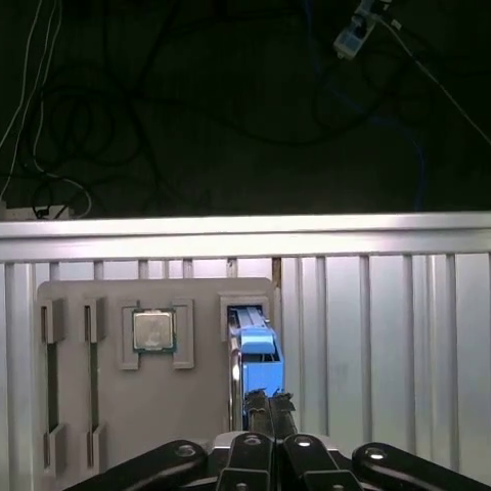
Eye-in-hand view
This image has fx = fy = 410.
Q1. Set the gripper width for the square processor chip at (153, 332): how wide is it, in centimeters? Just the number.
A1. 3.4

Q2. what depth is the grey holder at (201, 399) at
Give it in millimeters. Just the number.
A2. 353

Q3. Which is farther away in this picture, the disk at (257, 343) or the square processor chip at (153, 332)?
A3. square processor chip

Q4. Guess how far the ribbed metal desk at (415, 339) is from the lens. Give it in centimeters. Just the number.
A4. 36.5

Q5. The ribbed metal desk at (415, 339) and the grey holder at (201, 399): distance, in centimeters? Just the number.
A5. 20.0

